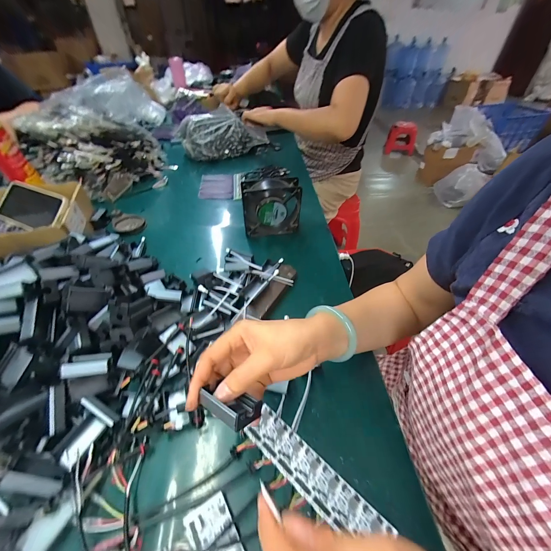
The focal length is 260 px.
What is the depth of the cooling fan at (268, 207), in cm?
56.0
